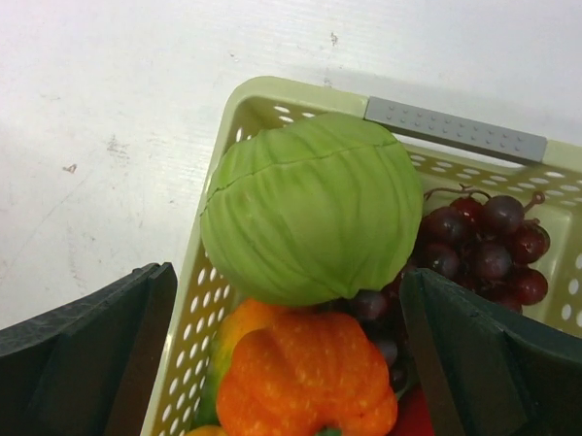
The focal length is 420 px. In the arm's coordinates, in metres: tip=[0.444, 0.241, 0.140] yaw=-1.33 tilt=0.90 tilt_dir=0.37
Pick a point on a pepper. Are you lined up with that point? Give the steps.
Pepper: pixel (305, 384)
Spot straight below the gripper: (291, 272)
Gap right in the image ≈ 0.004 m
Gap up in the image ≈ -0.047 m
Image right, in the arm's axes = (cos(yaw), sin(yaw)) = (cos(-1.33), sin(-1.33)) = (0.238, -0.971)
Image up, in the arm's axes = (-sin(yaw), cos(yaw)) = (0.971, 0.238)
Move = gap right × image right + gap up × image up = 0.004 × (0.238, -0.971) + (-0.047) × (0.971, 0.238) = (-0.045, -0.015) m
Target = tip + move = (0.444, 0.241) + (-0.045, -0.015) = (0.399, 0.226) m
Length of the move = √((-0.045)² + (-0.015)²) = 0.047 m
Lined up (within 0.02 m)? 0.047 ≥ 0.02, so no
